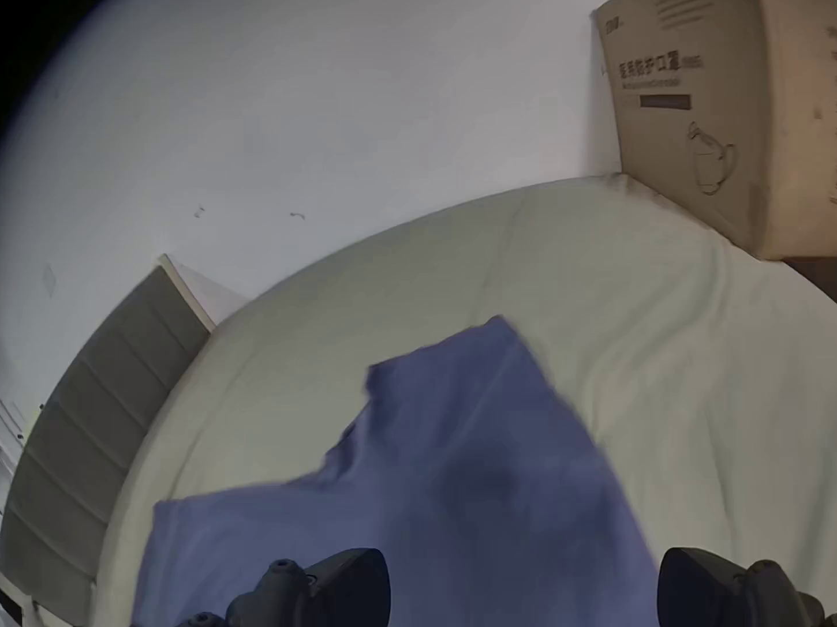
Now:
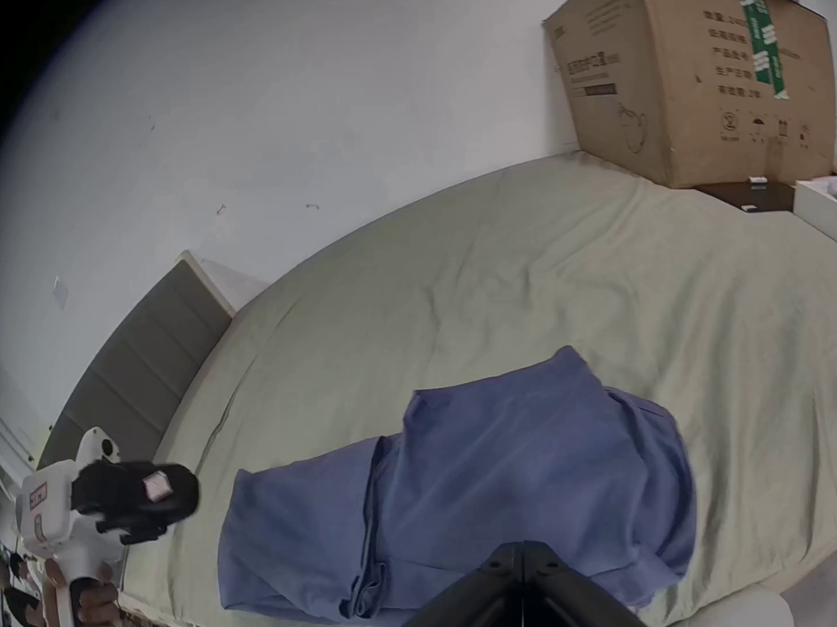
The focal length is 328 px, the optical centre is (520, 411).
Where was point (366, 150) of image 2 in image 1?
[361, 152]
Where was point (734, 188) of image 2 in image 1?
[828, 266]
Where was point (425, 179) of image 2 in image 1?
[430, 193]
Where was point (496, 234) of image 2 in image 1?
[507, 314]
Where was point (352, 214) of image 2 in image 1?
[342, 229]
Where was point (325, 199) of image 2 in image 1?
[311, 209]
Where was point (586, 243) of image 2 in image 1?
[655, 376]
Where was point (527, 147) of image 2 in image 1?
[560, 166]
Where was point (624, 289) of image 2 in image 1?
[718, 525]
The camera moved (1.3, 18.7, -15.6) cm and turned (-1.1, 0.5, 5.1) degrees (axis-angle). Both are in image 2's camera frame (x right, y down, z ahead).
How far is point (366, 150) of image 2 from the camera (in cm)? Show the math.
Match in image 1: (361, 152)
Lens distortion: too large to triangulate
Estimated depth ~ 75.0 cm
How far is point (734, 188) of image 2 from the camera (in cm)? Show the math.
Match in image 1: (828, 266)
Lens distortion: too large to triangulate
Estimated depth ~ 45.4 cm
